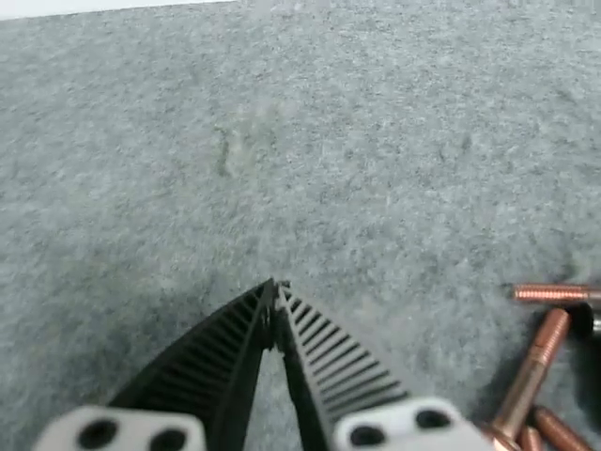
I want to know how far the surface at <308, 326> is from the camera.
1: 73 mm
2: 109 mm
2
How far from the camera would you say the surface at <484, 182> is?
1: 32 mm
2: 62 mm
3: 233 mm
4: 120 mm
3
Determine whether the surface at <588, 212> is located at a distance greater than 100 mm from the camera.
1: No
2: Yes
2
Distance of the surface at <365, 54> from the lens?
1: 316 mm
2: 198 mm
1
